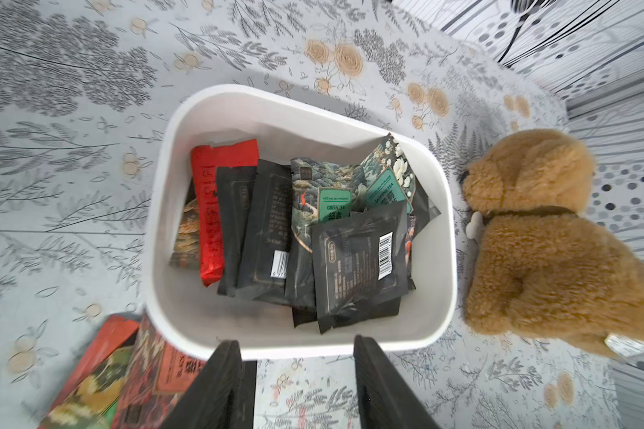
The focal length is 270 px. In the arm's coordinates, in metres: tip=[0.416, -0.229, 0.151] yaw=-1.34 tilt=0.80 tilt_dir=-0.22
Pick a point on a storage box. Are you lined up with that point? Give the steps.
Storage box: at (279, 109)
Spot straight below the gripper: (223, 303)
Offset right in the picture: about 0.023 m
Offset up in the picture: about 0.136 m
Picture right, in the arm's axes = (cos(yaw), sin(yaw)) = (cos(-1.34), sin(-1.34)) = (0.229, -0.973)
Picture up, in the arm's axes = (-sin(yaw), cos(yaw)) = (0.973, 0.229)
Move = offset right * picture right + offset up * picture up = 0.023 * (0.229, -0.973) + 0.136 * (0.973, 0.229) = (0.138, 0.009) m
Target = tip + move = (0.416, -0.229) + (0.138, 0.009) = (0.554, -0.220) m
Length of the move = sqrt(0.138^2 + 0.009^2) = 0.138 m
Lined up (within 0.02 m)? 0.138 >= 0.02, so no
